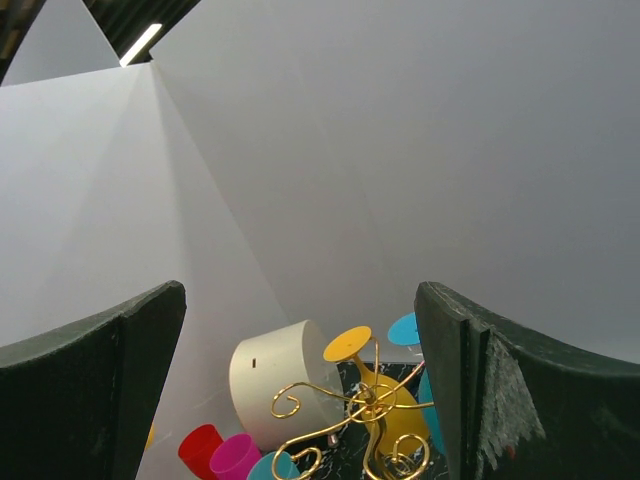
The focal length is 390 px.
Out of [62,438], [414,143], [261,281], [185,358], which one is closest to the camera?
[62,438]

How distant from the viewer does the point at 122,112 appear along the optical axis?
927 mm

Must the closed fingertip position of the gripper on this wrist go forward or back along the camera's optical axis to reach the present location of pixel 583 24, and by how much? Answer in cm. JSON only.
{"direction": "forward", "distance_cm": 39.1}

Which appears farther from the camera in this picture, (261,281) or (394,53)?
(261,281)

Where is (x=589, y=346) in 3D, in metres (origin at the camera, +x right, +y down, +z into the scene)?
(0.512, 0.196, 0.741)

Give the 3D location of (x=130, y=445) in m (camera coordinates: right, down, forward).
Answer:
(-0.051, 0.054, 0.103)

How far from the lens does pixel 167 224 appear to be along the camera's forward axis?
0.97 m

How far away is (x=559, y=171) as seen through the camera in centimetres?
64.1

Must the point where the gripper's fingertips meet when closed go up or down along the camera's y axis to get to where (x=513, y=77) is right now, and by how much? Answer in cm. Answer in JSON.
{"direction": "up", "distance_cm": 27.9}

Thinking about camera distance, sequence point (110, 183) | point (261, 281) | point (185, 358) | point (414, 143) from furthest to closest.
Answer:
point (261, 281)
point (185, 358)
point (110, 183)
point (414, 143)

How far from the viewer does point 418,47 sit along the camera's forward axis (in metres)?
0.67

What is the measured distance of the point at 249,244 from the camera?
1148 mm

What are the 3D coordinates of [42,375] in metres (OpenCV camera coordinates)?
(-0.050, 0.024, 0.070)

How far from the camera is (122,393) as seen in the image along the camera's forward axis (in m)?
0.10

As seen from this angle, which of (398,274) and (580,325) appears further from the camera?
(398,274)

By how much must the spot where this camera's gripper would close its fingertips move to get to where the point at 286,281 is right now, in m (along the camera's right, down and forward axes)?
(-0.091, 0.092, 0.989)

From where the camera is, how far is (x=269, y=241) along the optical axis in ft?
3.62

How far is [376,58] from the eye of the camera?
0.72m

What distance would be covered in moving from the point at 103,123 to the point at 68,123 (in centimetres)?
7.3

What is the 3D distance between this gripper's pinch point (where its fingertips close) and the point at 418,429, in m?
0.46

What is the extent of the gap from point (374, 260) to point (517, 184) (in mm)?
361

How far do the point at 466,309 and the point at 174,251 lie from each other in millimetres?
949

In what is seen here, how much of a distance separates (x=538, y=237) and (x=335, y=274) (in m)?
0.49

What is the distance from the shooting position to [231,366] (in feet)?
2.67

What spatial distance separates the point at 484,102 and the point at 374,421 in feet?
1.76

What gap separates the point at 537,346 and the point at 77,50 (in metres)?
1.97

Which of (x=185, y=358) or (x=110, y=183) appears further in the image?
(x=185, y=358)
